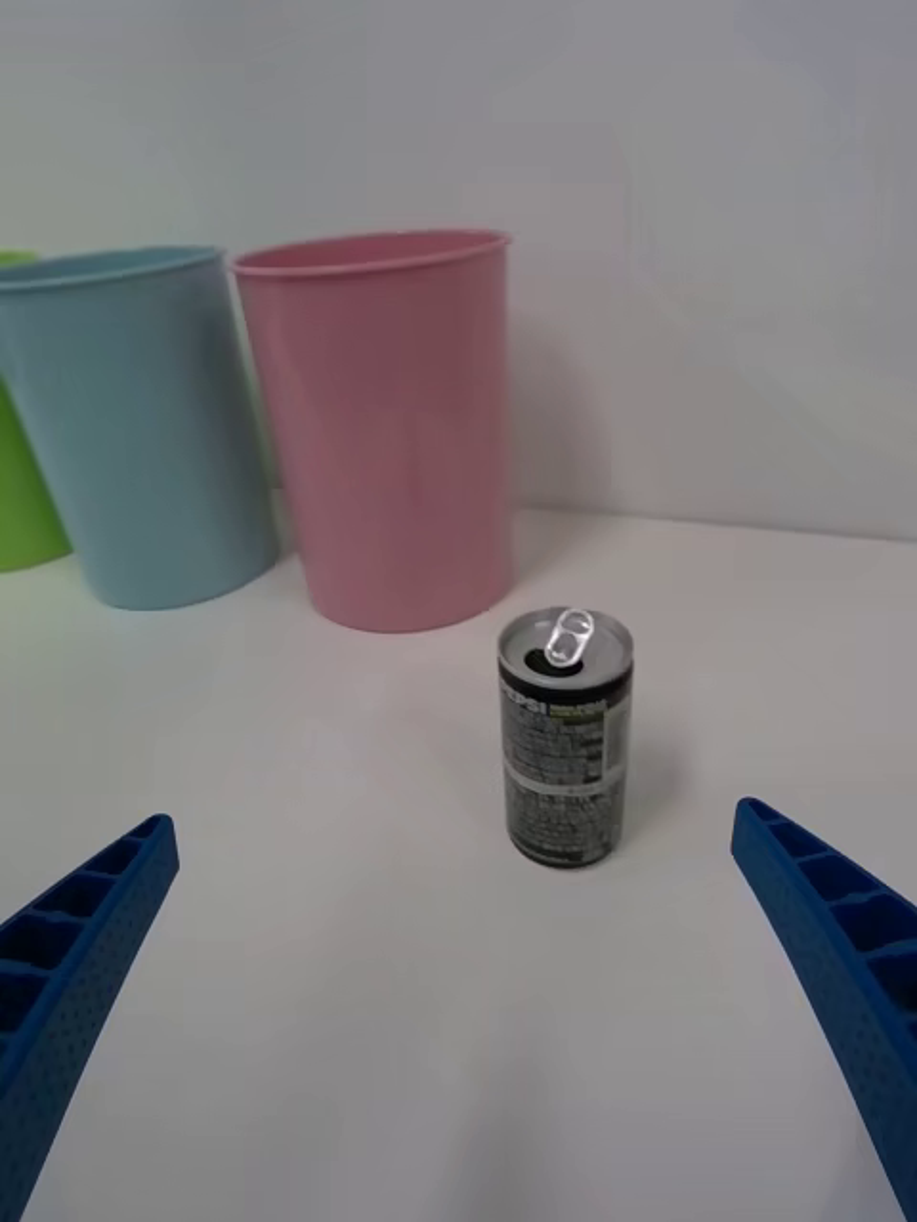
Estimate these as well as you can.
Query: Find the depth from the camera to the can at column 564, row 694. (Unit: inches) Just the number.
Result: 10.6
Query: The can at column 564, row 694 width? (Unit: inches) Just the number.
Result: 1.9
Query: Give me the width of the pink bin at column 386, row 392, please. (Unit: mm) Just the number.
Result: 137
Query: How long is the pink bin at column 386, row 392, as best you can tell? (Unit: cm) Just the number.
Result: 25.7
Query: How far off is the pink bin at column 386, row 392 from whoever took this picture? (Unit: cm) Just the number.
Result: 39.8
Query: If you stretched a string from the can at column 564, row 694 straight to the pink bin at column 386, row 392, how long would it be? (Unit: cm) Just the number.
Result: 20.8
